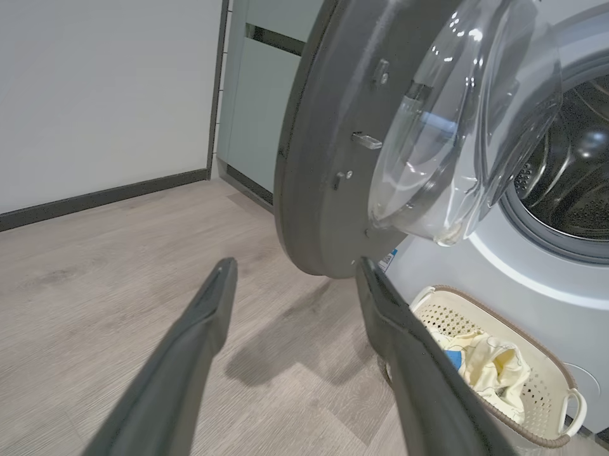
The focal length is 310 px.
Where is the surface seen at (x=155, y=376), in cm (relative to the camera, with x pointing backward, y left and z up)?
(-6.5, 3.2, -3.2)

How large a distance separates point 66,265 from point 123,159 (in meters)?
0.34

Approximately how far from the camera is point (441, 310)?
0.69 meters

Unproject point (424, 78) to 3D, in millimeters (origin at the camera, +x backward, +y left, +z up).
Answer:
(-235, -93, 115)

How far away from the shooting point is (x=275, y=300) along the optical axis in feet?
2.43

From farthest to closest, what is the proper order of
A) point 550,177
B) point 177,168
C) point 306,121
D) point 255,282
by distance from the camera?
point 177,168, point 255,282, point 550,177, point 306,121

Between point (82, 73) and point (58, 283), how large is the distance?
0.49 metres

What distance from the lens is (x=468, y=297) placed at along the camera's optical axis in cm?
66.8

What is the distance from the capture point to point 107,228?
0.82m

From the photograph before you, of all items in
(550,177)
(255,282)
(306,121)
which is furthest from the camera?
(255,282)

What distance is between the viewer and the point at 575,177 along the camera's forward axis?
0.51 metres

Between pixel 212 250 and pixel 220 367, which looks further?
pixel 212 250

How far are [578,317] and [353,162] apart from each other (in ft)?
1.98

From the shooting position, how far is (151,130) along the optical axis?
883 millimetres

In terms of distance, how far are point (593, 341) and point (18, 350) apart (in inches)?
40.76

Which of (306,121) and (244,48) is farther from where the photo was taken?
(244,48)

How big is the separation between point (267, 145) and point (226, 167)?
1.006 ft

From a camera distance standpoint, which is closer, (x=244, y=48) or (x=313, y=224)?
(x=313, y=224)

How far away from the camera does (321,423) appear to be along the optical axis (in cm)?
53.5

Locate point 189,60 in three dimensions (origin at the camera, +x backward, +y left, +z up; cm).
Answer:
(-84.6, 32.4, 47.5)

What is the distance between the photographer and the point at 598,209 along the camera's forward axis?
50.5 centimetres

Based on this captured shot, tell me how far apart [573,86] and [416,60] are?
0.42 m

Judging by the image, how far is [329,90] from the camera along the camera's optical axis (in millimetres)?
190
